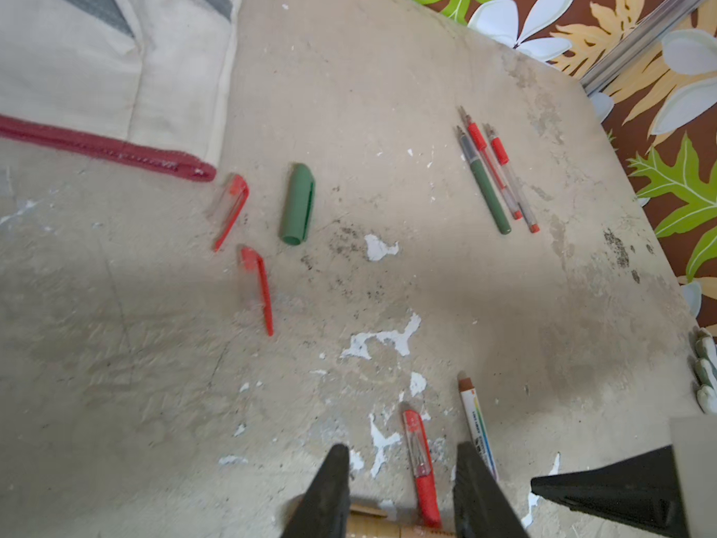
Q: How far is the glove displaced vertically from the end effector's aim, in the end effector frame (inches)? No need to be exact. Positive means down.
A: -4
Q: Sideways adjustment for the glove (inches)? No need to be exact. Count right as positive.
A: -7
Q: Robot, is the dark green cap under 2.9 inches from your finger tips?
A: no
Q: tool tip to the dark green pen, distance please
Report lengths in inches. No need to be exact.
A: 12
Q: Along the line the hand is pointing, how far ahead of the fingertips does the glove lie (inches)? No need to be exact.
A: 6
